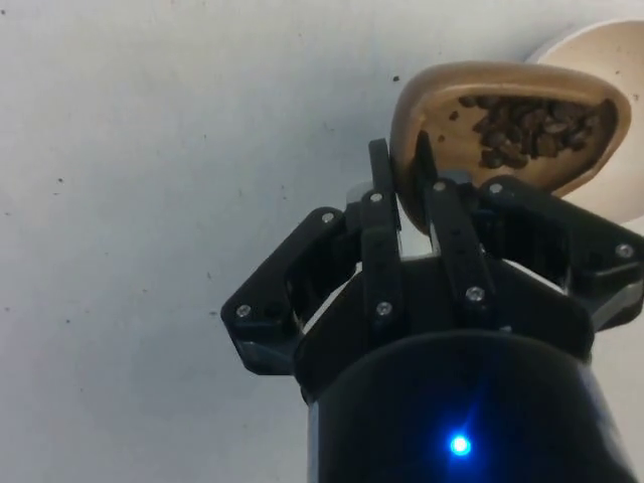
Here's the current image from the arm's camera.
(1) If I'm looking through this camera, how far away is the spot at (215, 254), in cm? Round it.
Solution: Somewhere near 43 centimetres.
(2) If I'm looking through this camera, how far away is the spot at (231, 74), in cm? Round it.
Solution: Somewhere near 37 centimetres.
(3) If I'm looking through this camera, how far away is the spot at (21, 408), in cm? Round it.
Solution: Somewhere near 51 centimetres.
(4) If I'm looking through this camera, how far away is the spot at (242, 39), in cm? Round it.
Solution: Somewhere near 36 centimetres.
(5) If I'm looking through this camera, how far away is the spot at (153, 448), in cm? Round it.
Solution: Somewhere near 53 centimetres.
(6) If I'm looking through this camera, how far away is the spot at (264, 161), in cm? Round it.
Solution: Somewhere near 40 centimetres.
